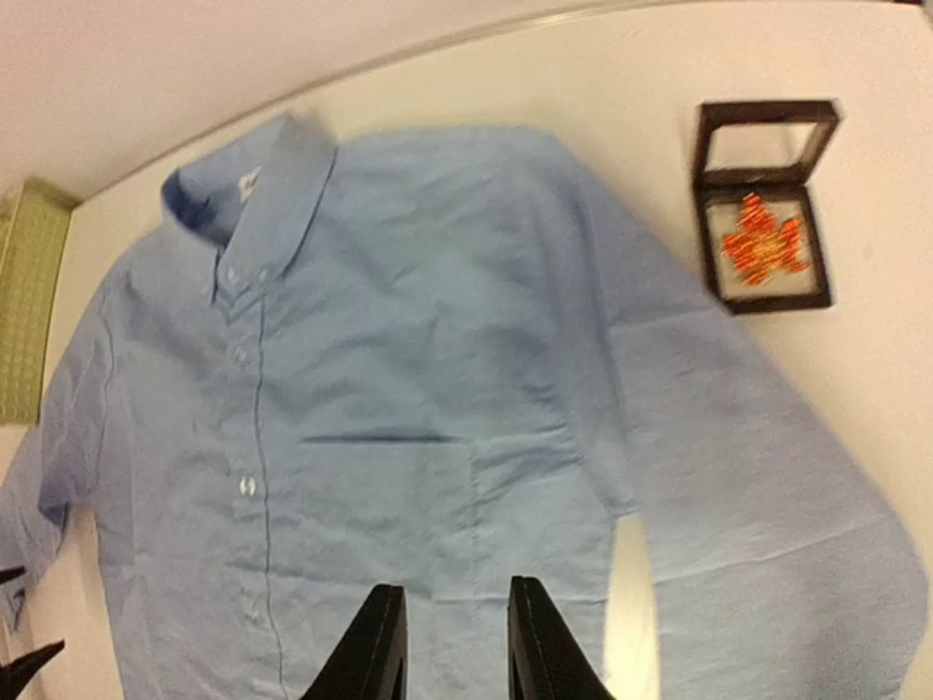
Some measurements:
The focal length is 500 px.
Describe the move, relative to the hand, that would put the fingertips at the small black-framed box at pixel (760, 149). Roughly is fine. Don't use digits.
Right one hundred seventy-seven millimetres, up eighty-seven millimetres, forward two hundred millimetres.

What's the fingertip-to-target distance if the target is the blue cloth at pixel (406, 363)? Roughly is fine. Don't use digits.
One hundred ninety-nine millimetres.

